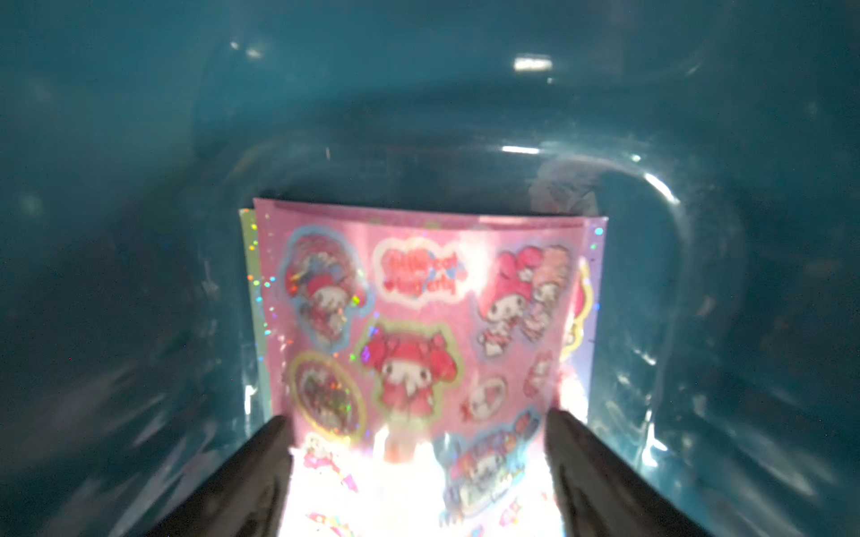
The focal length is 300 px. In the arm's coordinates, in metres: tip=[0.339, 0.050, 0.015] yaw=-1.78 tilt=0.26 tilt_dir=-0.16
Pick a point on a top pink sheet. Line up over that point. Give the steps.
Top pink sheet: at (418, 303)
Spot straight below the gripper: (421, 429)
Gap right in the image ≈ -0.001 m
Gap up in the image ≈ 0.043 m
Image right, in the arm's axes = (cos(yaw), sin(yaw)) = (cos(-1.78), sin(-1.78)) = (-0.208, -0.978)
Image up, in the arm's axes = (-sin(yaw), cos(yaw)) = (0.978, -0.208)
Move = gap right * image right + gap up * image up = -0.001 * (-0.208, -0.978) + 0.043 * (0.978, -0.208) = (0.042, -0.008) m
New position = tip + move = (0.339, 0.050) + (0.042, -0.008) = (0.381, 0.042) m
Length of the move = sqrt(0.042^2 + (-0.008)^2) = 0.043 m
Lined up to begin with (within 0.02 m)? 0.043 >= 0.02, so no
